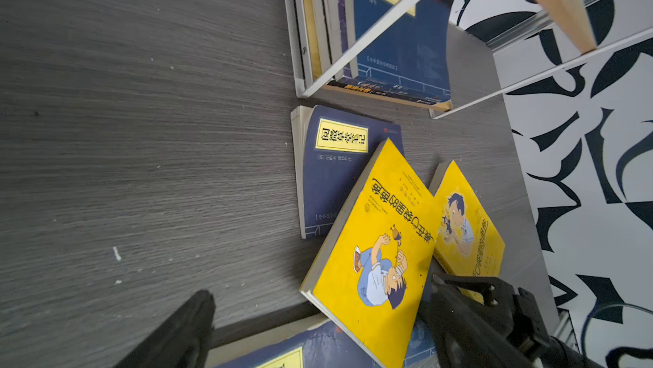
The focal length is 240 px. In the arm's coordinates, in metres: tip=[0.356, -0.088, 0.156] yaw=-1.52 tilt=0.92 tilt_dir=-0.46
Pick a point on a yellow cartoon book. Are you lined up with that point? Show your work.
Yellow cartoon book: at (365, 279)
Spot straight below the gripper: (227, 275)
Error right in the picture: about 0.132 m
Error up in the picture: about -0.010 m
Picture right, in the arm's axes = (cos(yaw), sin(yaw)) = (cos(-1.52), sin(-1.52)) = (0.051, -0.999)
Picture up, in the arm's axes = (-sin(yaw), cos(yaw)) = (0.999, 0.051)
Move = error right * picture right + error up * picture up = 0.132 * (0.051, -0.999) + (-0.010) * (0.999, 0.051) = (-0.003, -0.132) m
Goal = tip + move = (0.356, -0.088) + (-0.003, -0.132) = (0.353, -0.220) m
Length of the move = sqrt((-0.003)^2 + (-0.132)^2) = 0.132 m
Lined up (within 0.02 m)? 0.132 >= 0.02, so no
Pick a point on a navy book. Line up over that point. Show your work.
Navy book: at (336, 138)
Spot straight below the gripper: (227, 275)
Error right in the picture: about 0.099 m
Error up in the picture: about 0.129 m
Picture right, in the arm's axes = (cos(yaw), sin(yaw)) = (cos(-1.52), sin(-1.52)) = (0.051, -0.999)
Picture up, in the arm's axes = (-sin(yaw), cos(yaw)) = (0.999, 0.051)
Move = error right * picture right + error up * picture up = 0.099 * (0.051, -0.999) + 0.129 * (0.999, 0.051) = (0.134, -0.092) m
Goal = tip + move = (0.356, -0.088) + (0.134, -0.092) = (0.490, -0.180) m
Length of the move = sqrt(0.134^2 + (-0.092)^2) = 0.163 m
Already lined up (within 0.02 m)? 0.163 >= 0.02, so no
